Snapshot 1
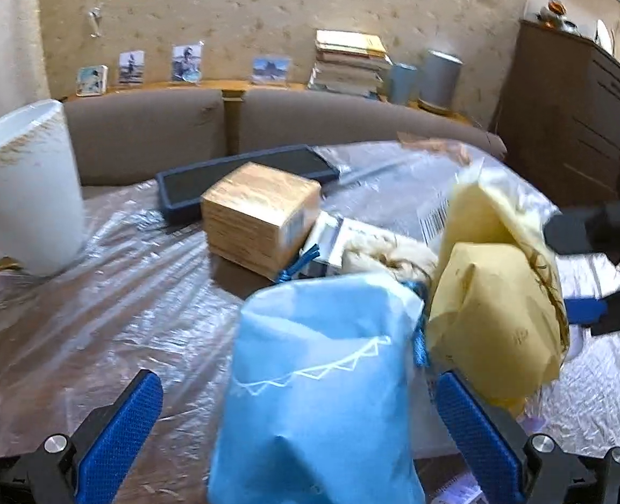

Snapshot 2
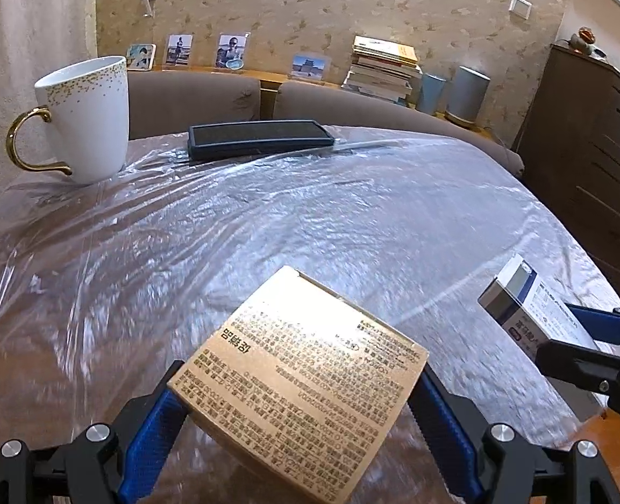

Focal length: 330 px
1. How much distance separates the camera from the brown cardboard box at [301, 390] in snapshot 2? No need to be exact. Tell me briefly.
3 inches.
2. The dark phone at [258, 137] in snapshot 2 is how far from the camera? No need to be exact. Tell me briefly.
About 13 inches.
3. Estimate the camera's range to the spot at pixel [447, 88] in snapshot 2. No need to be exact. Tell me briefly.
About 46 inches from the camera.
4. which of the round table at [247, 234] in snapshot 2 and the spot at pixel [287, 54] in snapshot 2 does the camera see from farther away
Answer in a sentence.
It's the spot at pixel [287, 54] in snapshot 2.
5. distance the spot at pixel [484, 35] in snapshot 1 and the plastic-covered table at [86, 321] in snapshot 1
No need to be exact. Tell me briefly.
roughly 58 inches
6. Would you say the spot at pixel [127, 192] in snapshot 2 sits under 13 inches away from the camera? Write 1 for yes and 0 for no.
1
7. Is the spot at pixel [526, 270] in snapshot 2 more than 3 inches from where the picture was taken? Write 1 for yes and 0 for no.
1
